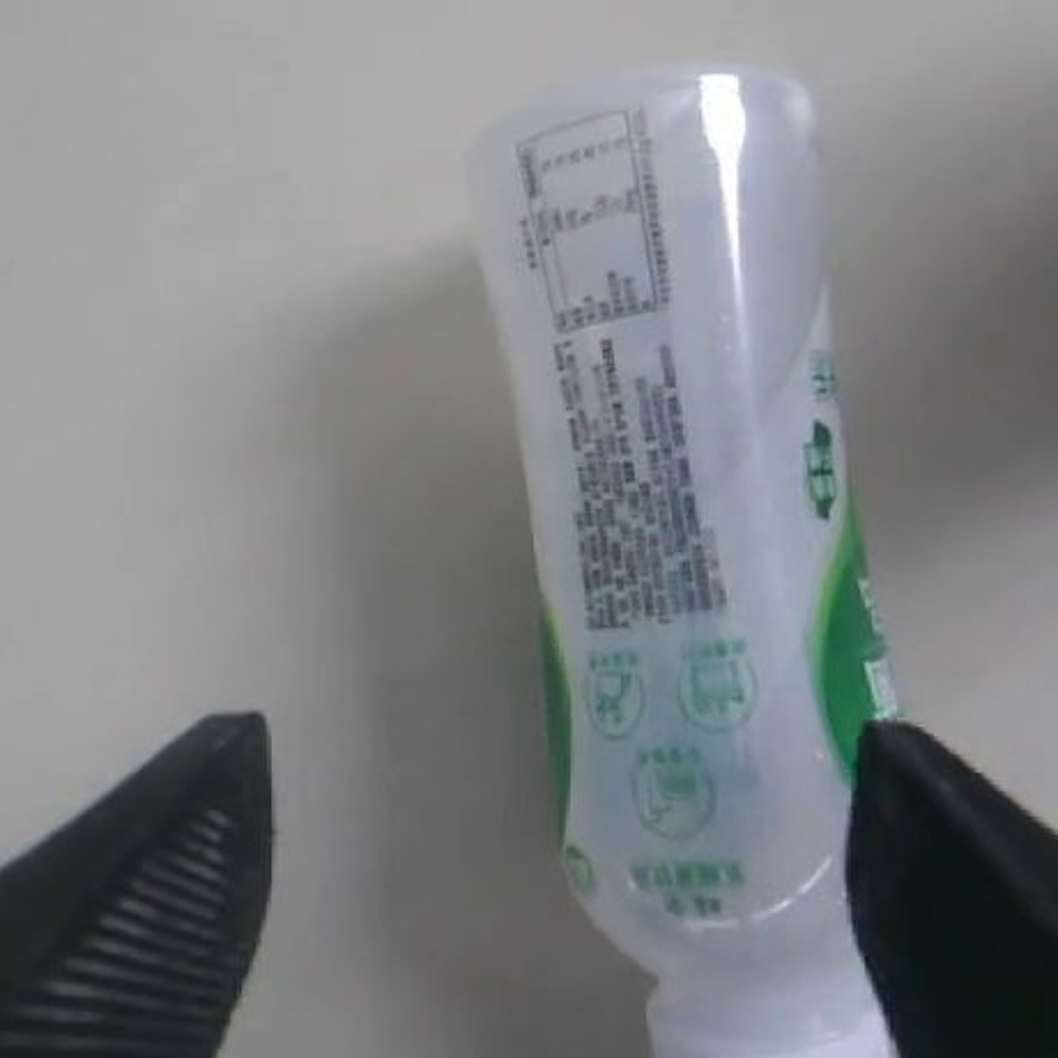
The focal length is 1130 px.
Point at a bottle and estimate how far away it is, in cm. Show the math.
Location: (645, 201)
Edge pixels: (543, 616), (865, 572)
Size in pixels = √((865 − 543)² + (616 − 572)²) = 325 px
Real size ≈ 5.5 cm
Depth = focal length × real size / size in pixels = 1130 × 5.5 / 325 = 19.1 cm
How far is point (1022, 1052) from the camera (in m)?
0.082
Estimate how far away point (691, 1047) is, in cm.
18.6
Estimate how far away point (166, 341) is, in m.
0.268
